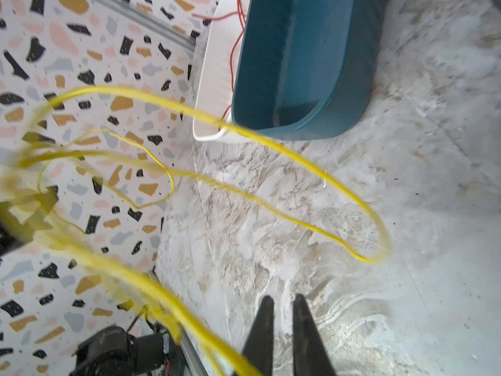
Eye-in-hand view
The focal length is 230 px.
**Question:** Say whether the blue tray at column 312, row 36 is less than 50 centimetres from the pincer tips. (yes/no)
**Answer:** Yes

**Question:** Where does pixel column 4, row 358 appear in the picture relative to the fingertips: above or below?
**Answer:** Below

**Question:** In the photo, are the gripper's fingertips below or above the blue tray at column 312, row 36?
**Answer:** Below

